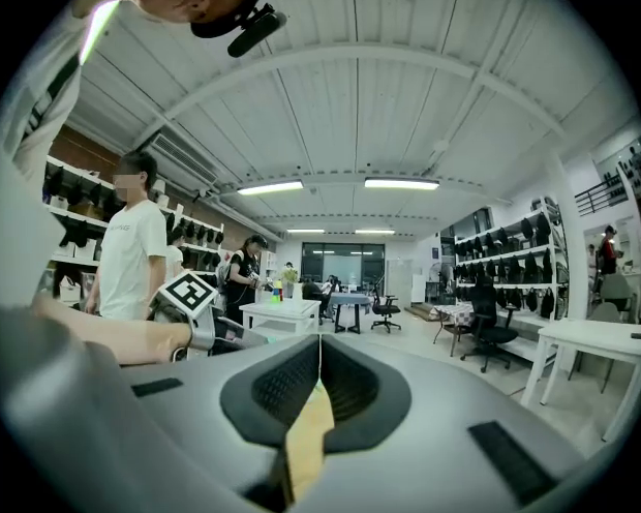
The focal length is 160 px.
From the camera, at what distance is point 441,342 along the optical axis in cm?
208.3

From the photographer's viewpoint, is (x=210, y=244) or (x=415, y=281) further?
(x=415, y=281)

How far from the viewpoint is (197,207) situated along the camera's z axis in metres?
2.829

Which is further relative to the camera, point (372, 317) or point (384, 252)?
point (384, 252)

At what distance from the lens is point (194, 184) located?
2.307 metres

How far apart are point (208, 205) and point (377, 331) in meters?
4.642

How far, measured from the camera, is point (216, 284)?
2623mm

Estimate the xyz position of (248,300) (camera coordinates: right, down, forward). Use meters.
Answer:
(-0.769, 0.470, 1.552)

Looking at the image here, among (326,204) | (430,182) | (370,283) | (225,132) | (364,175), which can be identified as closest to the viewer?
(225,132)

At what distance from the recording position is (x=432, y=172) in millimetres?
2185

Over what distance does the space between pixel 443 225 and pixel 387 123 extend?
393.9 cm

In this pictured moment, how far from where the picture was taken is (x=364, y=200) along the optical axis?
3494 millimetres

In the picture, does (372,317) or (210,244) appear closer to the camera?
(210,244)

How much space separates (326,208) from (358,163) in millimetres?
1833

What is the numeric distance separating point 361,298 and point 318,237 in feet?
8.683

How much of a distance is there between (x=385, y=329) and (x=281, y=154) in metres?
3.822

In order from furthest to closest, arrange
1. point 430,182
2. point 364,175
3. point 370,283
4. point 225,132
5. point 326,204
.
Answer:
point 370,283, point 326,204, point 364,175, point 430,182, point 225,132

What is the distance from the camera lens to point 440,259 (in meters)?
4.579

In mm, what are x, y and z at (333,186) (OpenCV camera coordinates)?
(263, -1423, 3023)

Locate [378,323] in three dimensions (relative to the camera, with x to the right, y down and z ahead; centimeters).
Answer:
(128.3, 146.3, 315.8)

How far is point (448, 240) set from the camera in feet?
15.057

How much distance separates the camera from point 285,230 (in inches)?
197.74

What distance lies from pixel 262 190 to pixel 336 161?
1.346 meters
